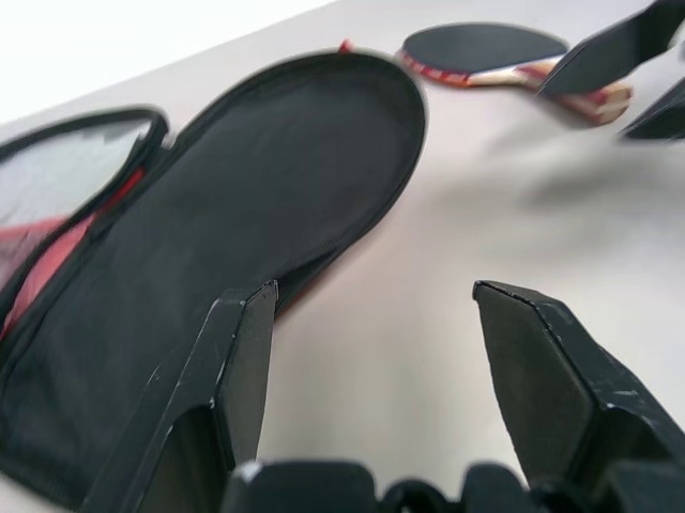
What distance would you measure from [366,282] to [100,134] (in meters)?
0.322

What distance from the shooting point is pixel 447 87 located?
0.386 m

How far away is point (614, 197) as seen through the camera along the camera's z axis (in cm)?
25.2

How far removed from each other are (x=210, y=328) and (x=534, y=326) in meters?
0.056

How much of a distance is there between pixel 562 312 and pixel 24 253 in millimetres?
316

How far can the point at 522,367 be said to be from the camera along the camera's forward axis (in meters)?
0.078

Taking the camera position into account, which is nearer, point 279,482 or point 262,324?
point 279,482

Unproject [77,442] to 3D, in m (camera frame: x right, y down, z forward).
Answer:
(-0.111, 0.078, 0.174)

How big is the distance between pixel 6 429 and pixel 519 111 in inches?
15.06

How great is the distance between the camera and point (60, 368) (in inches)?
7.68

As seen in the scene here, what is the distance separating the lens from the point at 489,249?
0.230 metres

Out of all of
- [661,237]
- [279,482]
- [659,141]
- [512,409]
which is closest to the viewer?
[279,482]

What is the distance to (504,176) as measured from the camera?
272mm

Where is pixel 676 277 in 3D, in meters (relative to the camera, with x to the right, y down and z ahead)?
(0.168, 0.010, 0.209)

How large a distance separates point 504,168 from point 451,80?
0.146m

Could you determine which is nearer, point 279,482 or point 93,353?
point 279,482

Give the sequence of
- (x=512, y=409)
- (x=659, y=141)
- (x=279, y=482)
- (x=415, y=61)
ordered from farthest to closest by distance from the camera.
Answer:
(x=415, y=61) > (x=659, y=141) > (x=512, y=409) > (x=279, y=482)

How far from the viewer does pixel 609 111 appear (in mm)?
299

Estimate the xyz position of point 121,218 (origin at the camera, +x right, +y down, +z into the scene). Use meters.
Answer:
(-0.143, -0.026, 0.271)

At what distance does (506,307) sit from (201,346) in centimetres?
6.0

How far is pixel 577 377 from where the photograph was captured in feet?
0.206

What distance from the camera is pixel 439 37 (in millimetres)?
465
